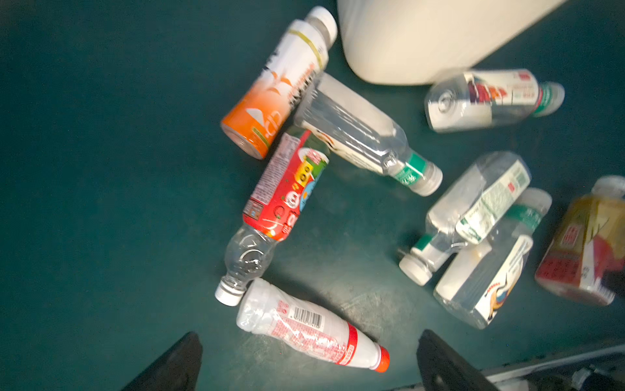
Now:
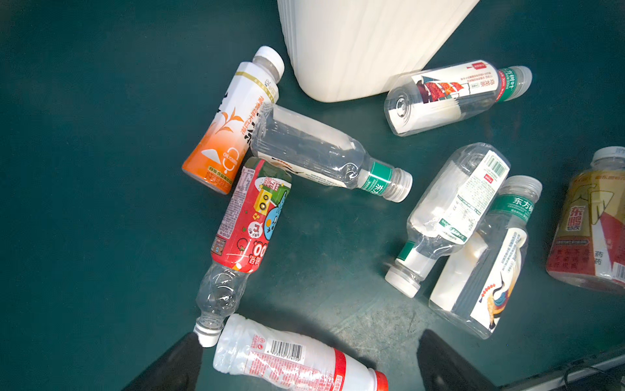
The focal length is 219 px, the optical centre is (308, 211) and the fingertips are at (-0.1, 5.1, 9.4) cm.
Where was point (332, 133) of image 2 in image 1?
[377, 116]
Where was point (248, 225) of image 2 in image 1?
[287, 194]
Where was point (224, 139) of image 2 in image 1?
[270, 101]
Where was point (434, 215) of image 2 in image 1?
[456, 213]
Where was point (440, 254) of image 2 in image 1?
[454, 250]
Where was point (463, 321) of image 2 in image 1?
[466, 311]
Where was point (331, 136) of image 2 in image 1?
[375, 118]
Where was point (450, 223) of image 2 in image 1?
[469, 222]
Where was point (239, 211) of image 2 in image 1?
[279, 178]
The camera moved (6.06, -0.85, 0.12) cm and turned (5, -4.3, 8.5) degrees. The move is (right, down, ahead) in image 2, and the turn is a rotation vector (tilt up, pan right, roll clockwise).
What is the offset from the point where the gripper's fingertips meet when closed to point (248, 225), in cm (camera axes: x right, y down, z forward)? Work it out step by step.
Same point in image 1: (287, 194)
Lens distortion: small
Without the rotation = (287, 194) rotated by (-5, 4.3, -8.5) degrees = (303, 215)
Shift in x = 303 - 248 = 55 px
Pixels from centre = 303 - 308 = -5 px
Depth = (focal length × move right - pixels from centre × move ahead) / shift = (219 × 6.06 - (-5) × 0.12) / 55 = (1327.14 - (-0.6)) / 55 = 1327.74 / 55 = 24.1 cm
Right of the camera = (x - centre x) × depth / focal length = (248 - 308) × 24.1 / 219 = -6.6 cm
Down from the camera = (y - centre y) × depth / focal length = (225 - 211) × 24.1 / 219 = 1.5 cm
Offset = (right, down, depth) - fingertips = (-6.6, 1.5, 24.1) - (-0.1, 5.1, 9.4) = (-6.5, -3.6, 14.7) cm
Between the fingers? no
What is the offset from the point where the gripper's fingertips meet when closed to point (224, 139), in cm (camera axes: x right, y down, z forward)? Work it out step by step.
Same point in image 1: (270, 101)
Lens distortion: small
Without the rotation = (270, 101) rotated by (-5, 4.3, -8.5) degrees = (274, 130)
Shift in x = 274 - 224 = 50 px
Pixels from centre = 274 - 308 = -34 px
Depth = (focal length × move right - pixels from centre × move ahead) / shift = (219 × 6.06 - (-34) × 0.12) / 50 = (1327.14 - (-4.08)) / 50 = 1331.22 / 50 = 26.6 cm
Right of the camera ≈ -10.2 cm
Down from the camera ≈ -8.1 cm
Offset = (right, down, depth) - fingertips = (-10.2, -8.1, 26.6) - (-0.1, 5.1, 9.4) = (-10.1, -13.2, 17.2) cm
Between the fingers? no
